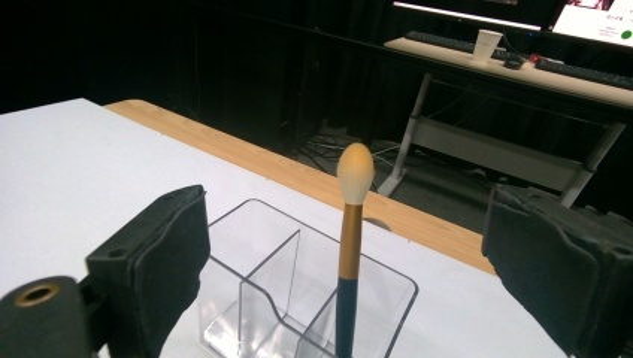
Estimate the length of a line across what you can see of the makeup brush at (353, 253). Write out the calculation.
True size ≈ 11.5 cm
Edge pixels: (353, 330), (355, 144)
Size in the image = √((355 - 353)² + (330 - 144)²) = 186 px
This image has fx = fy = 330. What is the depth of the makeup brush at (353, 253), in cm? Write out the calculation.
Depth = focal length · true size / size in the image = 330 · 11.5 / 186 = 20.4 cm
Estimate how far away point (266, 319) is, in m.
0.18
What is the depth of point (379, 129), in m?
2.08
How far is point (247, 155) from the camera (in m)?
0.53
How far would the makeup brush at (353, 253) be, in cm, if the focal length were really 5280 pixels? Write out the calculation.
Depth = focal length · true size / size in the image = 5280 · 11.5 / 186 = 326.5 cm
